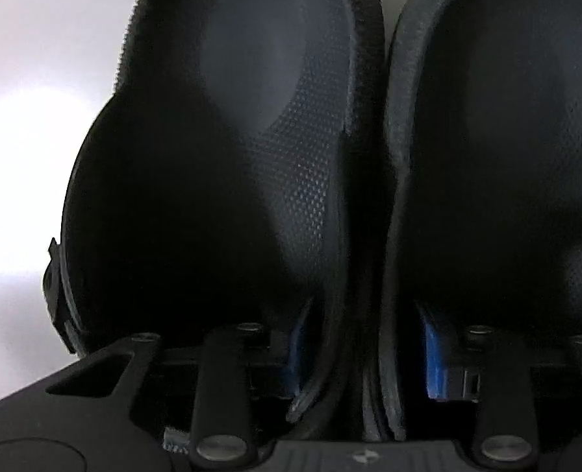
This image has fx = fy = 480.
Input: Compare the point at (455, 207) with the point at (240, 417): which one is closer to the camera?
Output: The point at (240, 417)
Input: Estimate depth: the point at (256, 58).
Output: ~13.5 cm
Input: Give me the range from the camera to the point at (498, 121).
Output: ~12.4 cm
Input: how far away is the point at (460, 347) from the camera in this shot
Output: ~9.0 cm
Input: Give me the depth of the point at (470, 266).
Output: ~13.0 cm
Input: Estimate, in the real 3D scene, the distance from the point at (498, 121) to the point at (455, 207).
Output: ~2.8 cm
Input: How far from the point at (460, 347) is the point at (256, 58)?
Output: ~9.8 cm
